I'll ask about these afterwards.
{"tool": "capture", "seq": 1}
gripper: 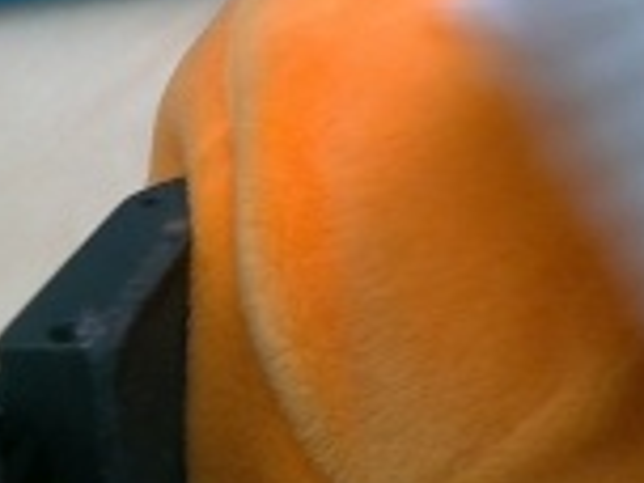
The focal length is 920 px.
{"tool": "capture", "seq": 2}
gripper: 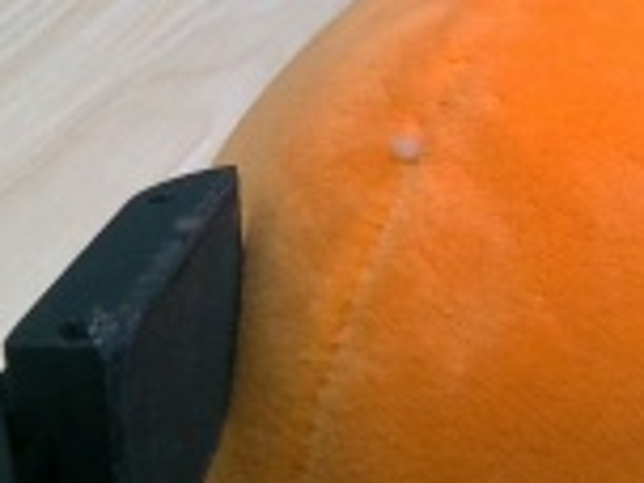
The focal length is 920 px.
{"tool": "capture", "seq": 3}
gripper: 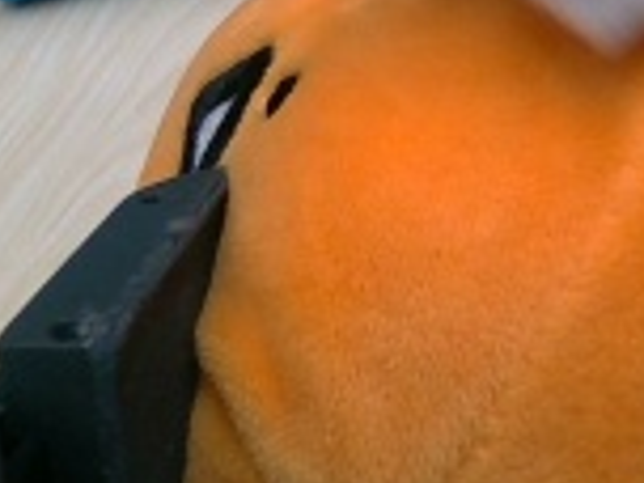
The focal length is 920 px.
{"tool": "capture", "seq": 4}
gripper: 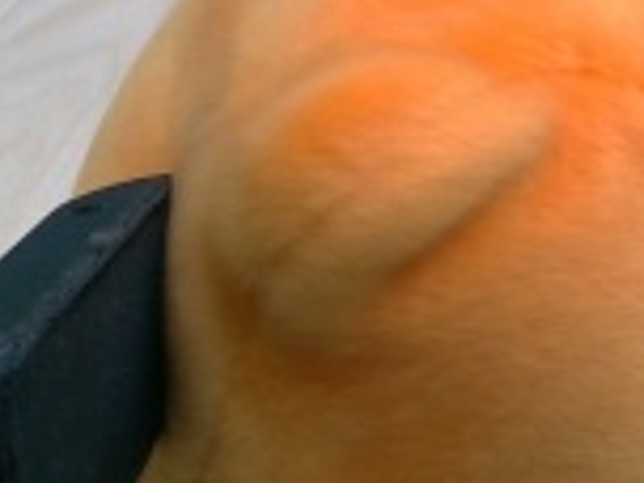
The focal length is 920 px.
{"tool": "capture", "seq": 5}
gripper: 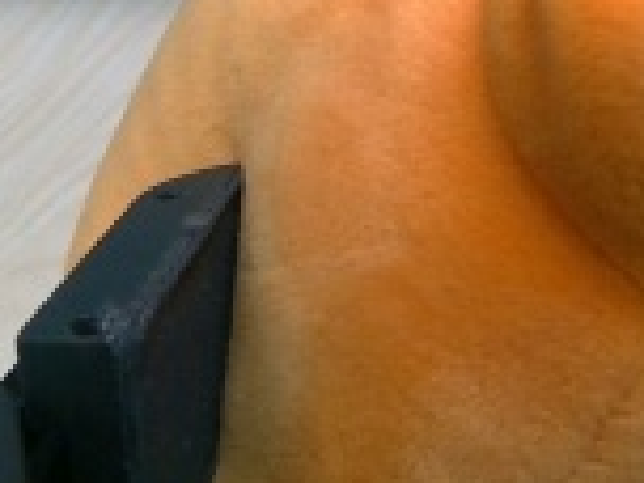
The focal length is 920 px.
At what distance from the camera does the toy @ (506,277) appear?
7 centimeters
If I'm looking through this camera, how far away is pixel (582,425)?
7 centimeters
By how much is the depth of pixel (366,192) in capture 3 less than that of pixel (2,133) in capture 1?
20 centimeters
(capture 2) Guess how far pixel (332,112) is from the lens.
9 centimeters
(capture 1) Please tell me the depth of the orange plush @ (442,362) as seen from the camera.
7 centimeters
